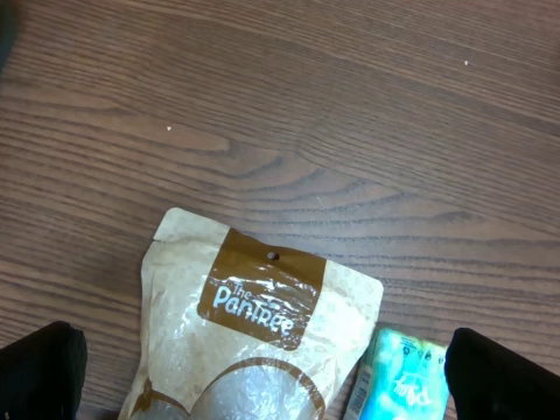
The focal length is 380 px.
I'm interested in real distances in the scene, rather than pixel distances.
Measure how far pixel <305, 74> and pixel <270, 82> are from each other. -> 2.8 centimeters.
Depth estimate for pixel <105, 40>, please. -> 27.0 centimeters.
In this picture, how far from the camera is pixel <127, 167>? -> 25.8 centimeters.
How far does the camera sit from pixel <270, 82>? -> 28.3 centimeters.
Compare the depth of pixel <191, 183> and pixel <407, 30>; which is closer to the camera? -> Pixel <191, 183>.
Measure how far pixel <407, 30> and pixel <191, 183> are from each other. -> 21.1 centimeters.
